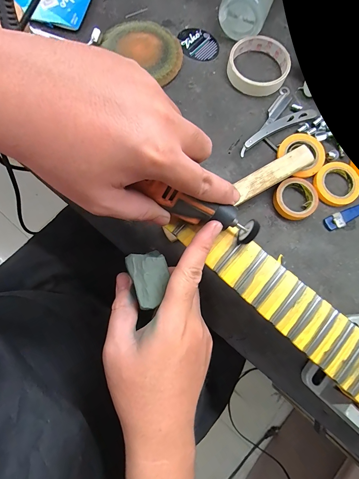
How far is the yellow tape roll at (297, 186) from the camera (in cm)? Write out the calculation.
Edges: (272, 199), (318, 199)
True size ≈ 5.8 cm
Size in pixels = 318 − 272 = 46 px
Focal length ≈ 250 px
Distance = focal length × true size / size in pixels = 250 × 5.8 / 46 = 31.5 cm
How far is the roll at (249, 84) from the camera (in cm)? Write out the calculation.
Edges: (226, 67), (291, 66)
True size ≈ 9.2 cm
Size in pixels = √((291 − 226)² + (67 − 66)²) = 65 px
Distance = focal length × true size / size in pixels = 250 × 9.2 / 65 = 35.4 cm
